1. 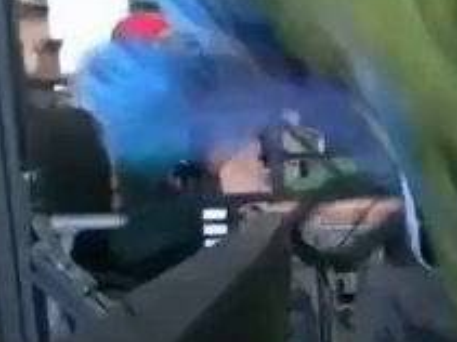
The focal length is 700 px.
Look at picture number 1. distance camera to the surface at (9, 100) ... 0.613 m
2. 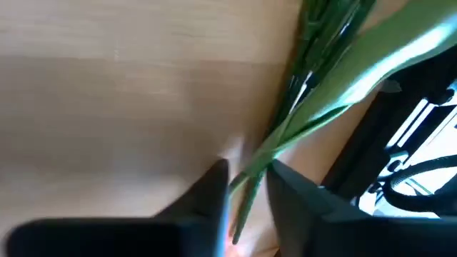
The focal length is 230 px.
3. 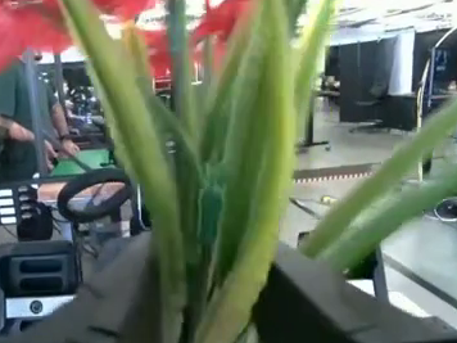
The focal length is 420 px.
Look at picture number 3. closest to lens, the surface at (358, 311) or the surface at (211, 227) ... the surface at (358, 311)
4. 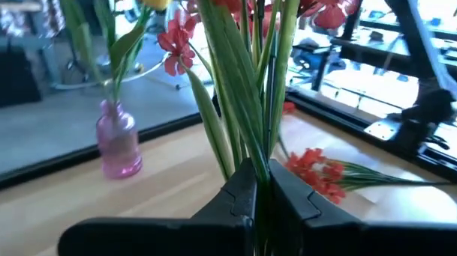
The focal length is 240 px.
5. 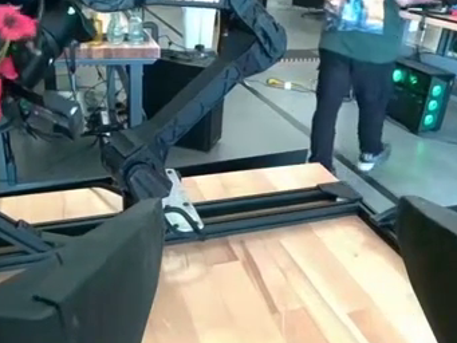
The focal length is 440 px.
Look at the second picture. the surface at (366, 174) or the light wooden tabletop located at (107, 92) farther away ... the surface at (366, 174)
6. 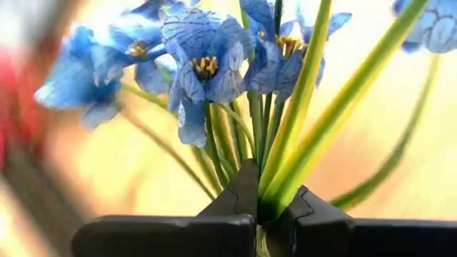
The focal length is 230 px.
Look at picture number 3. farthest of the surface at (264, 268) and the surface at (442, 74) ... the surface at (442, 74)
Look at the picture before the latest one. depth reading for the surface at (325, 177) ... 0.853 m
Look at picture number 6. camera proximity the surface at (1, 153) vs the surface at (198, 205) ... the surface at (198, 205)
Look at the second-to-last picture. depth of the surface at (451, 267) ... 0.083 m
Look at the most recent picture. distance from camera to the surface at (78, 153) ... 0.310 m
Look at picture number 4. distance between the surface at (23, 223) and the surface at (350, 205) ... 0.500 m
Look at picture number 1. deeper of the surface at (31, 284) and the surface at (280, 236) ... the surface at (31, 284)
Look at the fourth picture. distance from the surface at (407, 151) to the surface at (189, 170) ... 0.473 m
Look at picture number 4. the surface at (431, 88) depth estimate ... 0.476 m
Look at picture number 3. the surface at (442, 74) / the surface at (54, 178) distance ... 3.358 m
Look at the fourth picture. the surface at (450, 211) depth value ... 0.428 m
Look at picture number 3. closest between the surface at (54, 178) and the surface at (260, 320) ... the surface at (260, 320)
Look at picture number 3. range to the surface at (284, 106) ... 0.087 m
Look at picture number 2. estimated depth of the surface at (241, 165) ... 0.121 m
